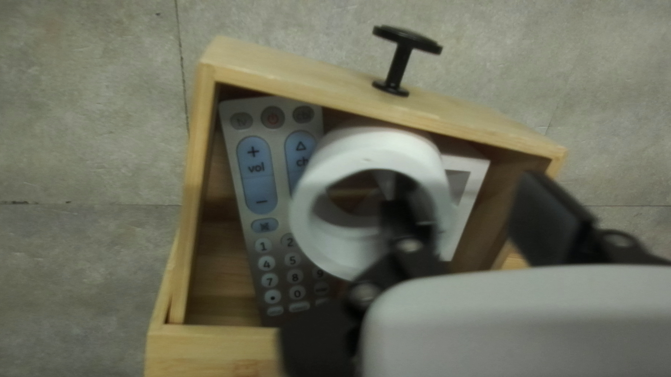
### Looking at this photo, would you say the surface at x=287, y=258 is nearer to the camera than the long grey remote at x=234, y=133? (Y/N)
N

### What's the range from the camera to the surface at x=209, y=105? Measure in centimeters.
12.9 cm

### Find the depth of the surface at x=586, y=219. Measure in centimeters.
11.8 cm

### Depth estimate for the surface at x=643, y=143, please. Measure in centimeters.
35.7 cm

